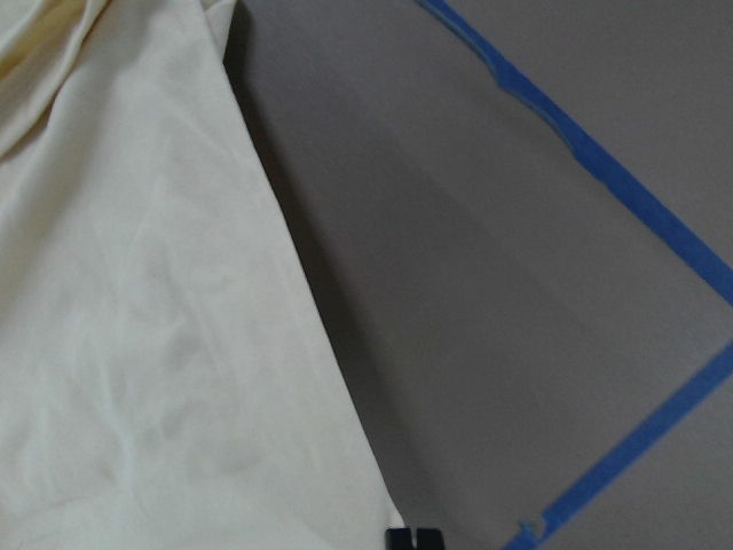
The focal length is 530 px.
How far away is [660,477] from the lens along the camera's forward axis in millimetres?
218

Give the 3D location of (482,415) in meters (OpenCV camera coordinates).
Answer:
(0.048, 0.060, 0.223)

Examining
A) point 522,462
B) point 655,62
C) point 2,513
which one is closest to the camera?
point 655,62

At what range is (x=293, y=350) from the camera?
0.213 meters

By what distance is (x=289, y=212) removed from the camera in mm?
220

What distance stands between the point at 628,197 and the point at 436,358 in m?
0.099

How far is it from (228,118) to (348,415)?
0.420 ft

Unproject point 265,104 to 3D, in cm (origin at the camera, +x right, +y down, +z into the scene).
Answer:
(-4.2, -6.9, 21.6)

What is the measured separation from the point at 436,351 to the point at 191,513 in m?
0.124

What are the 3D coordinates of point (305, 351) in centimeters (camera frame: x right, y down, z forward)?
(-2.5, 3.1, 21.1)

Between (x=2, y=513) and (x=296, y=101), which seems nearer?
(x=296, y=101)

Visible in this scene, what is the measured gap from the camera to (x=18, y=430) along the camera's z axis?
242 millimetres

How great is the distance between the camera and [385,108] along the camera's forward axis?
21.2cm

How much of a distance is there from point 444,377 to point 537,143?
0.334 feet

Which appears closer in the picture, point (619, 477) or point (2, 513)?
point (619, 477)

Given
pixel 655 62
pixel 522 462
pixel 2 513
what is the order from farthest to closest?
pixel 2 513 → pixel 522 462 → pixel 655 62

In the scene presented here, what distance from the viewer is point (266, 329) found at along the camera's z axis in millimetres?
219

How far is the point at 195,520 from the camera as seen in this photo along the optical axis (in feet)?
0.732

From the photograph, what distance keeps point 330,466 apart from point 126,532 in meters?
0.115

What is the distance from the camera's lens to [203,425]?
8.83 inches

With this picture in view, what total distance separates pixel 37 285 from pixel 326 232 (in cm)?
13.1

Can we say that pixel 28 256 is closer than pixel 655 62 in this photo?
No

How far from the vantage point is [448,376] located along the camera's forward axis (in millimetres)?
223
